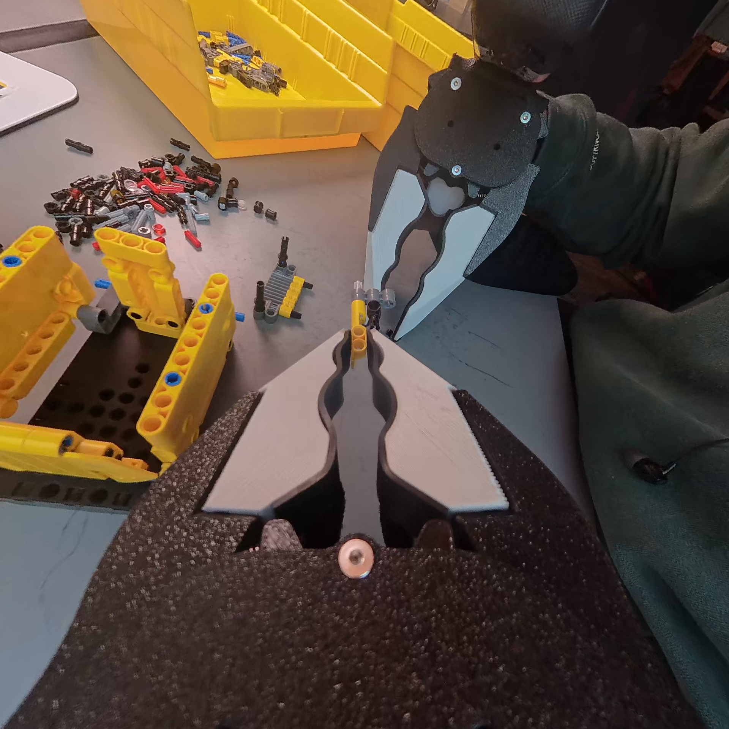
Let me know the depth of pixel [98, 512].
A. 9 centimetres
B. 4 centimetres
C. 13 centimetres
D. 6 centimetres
C
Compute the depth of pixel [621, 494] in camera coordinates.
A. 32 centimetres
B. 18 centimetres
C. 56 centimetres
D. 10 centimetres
B
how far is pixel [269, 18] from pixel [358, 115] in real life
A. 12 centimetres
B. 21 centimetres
B
